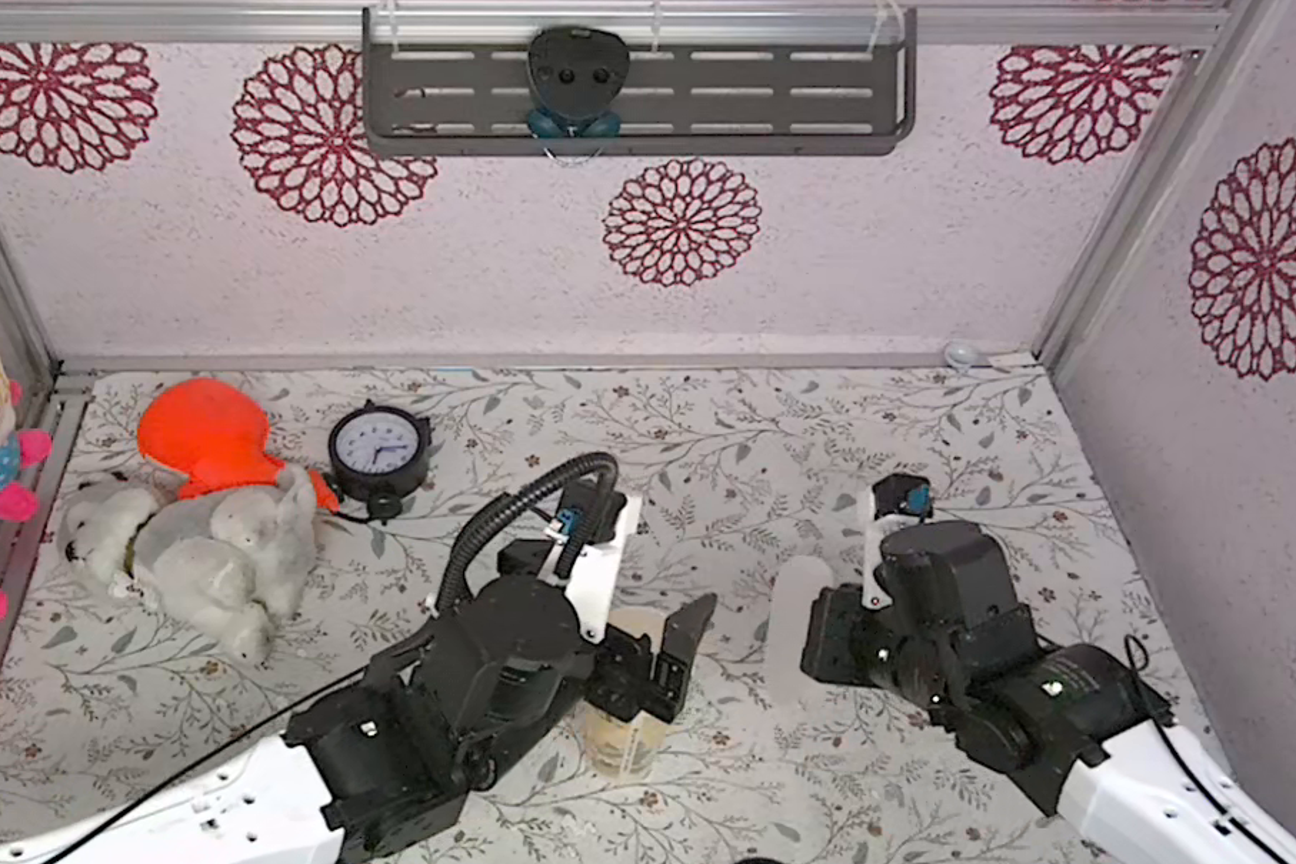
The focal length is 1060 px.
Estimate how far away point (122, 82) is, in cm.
100.8
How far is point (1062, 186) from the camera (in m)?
1.115
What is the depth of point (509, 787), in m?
0.919
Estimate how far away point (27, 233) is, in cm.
113.9
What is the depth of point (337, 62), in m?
0.994
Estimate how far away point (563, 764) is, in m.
0.932
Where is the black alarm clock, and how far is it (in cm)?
(380, 453), 111.8 cm
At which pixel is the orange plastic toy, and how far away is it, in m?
(213, 432), 1.081 m
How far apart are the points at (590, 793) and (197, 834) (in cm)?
49.7
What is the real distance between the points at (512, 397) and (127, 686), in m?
0.508
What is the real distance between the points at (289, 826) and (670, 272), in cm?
85.7
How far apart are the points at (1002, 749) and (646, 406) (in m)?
0.692
